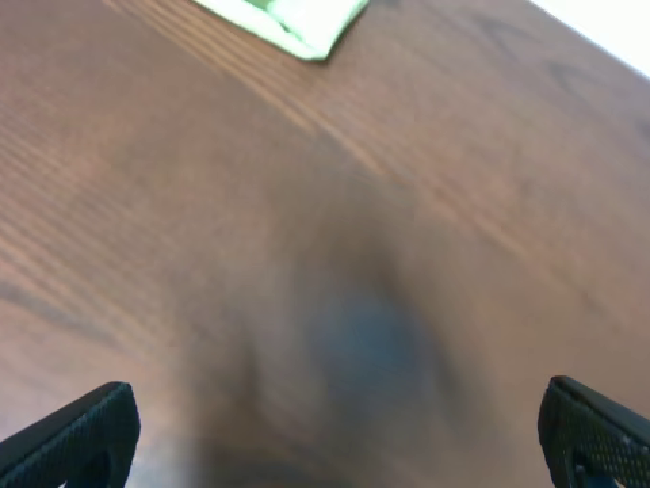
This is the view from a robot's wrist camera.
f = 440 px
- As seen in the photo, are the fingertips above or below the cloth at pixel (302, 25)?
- below
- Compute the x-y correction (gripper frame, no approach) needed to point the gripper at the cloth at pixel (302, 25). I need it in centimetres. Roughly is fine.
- left: 2cm and up: 8cm
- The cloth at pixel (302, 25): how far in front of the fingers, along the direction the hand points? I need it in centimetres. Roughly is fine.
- 28cm
